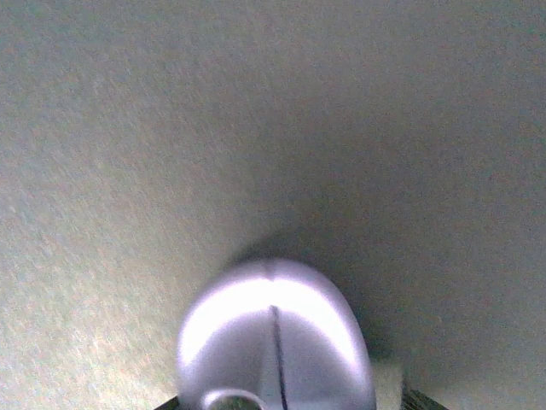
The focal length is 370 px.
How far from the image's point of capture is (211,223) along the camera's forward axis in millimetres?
106

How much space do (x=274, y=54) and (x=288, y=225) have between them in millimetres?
47

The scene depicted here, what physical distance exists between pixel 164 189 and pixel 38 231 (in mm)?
39

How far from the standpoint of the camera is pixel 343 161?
103 mm

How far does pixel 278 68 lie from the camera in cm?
10.2

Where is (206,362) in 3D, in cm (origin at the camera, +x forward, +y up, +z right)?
(9.8, -4.2, -1.7)

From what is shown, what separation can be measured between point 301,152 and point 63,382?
98 mm

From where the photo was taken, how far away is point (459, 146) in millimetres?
101

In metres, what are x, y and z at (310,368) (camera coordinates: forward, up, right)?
(0.095, -0.042, 0.010)

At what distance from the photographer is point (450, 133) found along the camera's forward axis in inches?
3.97

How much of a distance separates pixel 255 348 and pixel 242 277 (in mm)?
19

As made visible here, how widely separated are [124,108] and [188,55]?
0.023 meters

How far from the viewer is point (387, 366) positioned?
0.351ft

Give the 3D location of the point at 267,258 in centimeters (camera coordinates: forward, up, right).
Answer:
(10.6, -1.5, -0.1)

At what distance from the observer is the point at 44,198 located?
0.108m

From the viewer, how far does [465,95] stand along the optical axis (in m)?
0.100

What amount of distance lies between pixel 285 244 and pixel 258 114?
3.7cm

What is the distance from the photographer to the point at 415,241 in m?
0.104
